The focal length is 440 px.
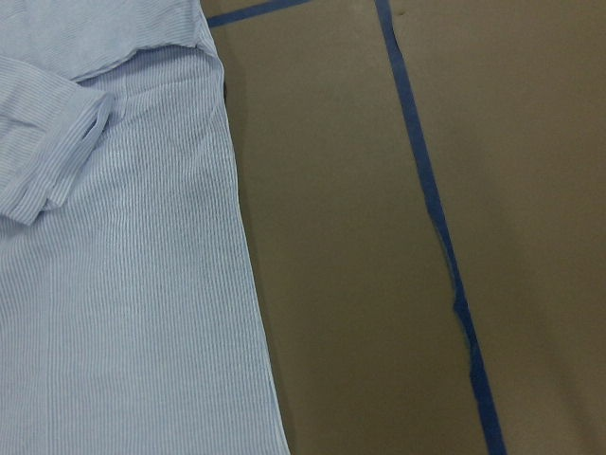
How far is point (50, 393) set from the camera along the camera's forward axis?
0.258 meters

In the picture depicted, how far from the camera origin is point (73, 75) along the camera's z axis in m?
0.313

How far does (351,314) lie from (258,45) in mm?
198

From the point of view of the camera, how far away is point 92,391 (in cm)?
25.6

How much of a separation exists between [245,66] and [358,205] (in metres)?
0.130

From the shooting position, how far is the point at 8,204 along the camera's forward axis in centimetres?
27.7

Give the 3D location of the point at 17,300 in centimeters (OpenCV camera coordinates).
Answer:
(-18.0, 4.7, 27.5)

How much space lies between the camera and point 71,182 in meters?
0.285

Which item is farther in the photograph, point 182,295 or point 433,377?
point 182,295

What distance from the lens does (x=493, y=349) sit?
24.0 cm

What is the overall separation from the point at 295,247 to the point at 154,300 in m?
0.091

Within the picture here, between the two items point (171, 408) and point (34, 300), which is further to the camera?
point (34, 300)

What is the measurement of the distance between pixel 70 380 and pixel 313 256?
0.531 ft

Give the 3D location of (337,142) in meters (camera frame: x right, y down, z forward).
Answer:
(0.021, -0.054, 0.281)

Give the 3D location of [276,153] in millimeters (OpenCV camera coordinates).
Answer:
(-18, -48, 286)

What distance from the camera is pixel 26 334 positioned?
0.886 ft

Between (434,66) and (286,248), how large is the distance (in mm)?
152

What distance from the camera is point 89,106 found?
291mm

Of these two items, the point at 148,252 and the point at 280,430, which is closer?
the point at 280,430

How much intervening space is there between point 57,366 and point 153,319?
64mm

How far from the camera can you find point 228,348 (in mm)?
255
